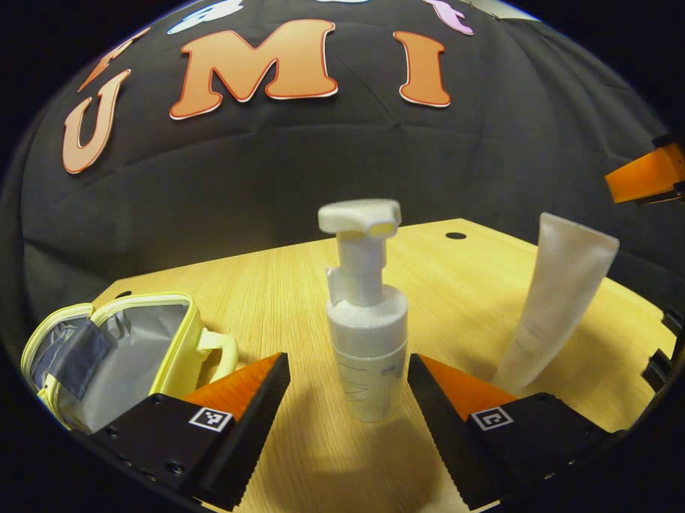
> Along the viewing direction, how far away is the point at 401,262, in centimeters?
44.5 cm
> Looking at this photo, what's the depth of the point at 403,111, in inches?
19.2 in
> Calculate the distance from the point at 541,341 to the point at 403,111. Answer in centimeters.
61.5 cm
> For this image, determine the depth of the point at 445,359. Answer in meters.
0.210 m
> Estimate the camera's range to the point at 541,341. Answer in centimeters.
11.2 cm
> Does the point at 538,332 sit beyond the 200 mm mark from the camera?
No
